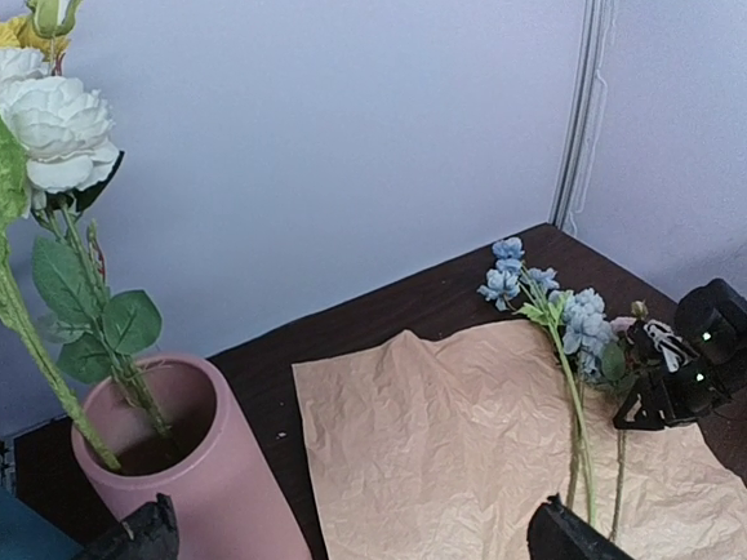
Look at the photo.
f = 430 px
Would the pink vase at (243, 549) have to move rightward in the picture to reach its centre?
yes
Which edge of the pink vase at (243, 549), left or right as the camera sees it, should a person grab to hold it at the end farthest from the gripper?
left
